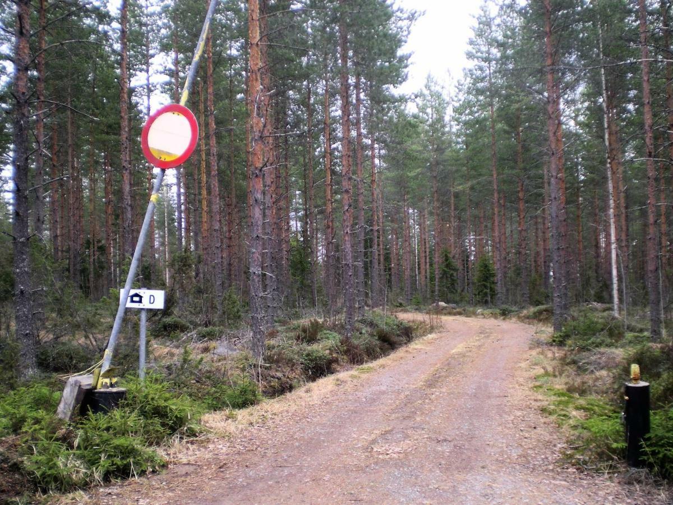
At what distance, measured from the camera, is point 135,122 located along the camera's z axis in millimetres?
23719

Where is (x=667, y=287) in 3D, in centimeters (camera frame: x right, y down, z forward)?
(1393, 148, 1928)

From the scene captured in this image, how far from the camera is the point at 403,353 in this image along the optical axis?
13492 mm

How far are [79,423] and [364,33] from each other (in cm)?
1457

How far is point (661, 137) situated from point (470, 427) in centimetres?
2008

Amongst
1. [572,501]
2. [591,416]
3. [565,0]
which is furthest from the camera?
[565,0]

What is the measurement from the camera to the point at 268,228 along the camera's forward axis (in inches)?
606

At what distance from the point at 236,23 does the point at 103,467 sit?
1796 cm

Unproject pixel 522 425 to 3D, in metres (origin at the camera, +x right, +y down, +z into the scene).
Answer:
(2.49, 2.32, 6.13)

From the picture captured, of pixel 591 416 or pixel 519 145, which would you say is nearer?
pixel 591 416

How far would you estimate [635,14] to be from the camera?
15445 mm

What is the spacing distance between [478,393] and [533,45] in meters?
14.9

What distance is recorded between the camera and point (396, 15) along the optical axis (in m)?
18.1

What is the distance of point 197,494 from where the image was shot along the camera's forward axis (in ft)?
13.6

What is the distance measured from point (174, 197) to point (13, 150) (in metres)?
45.4

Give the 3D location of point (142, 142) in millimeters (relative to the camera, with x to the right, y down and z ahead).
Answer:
(-2111, -1200, 4984)

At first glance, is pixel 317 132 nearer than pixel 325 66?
No

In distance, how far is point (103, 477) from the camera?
432 cm

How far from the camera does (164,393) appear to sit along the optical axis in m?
5.75

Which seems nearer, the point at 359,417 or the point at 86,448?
the point at 86,448

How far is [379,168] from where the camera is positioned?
30.0 metres

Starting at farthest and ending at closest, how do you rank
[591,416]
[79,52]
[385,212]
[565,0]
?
[385,212] → [565,0] → [79,52] → [591,416]

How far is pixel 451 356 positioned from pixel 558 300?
596 centimetres
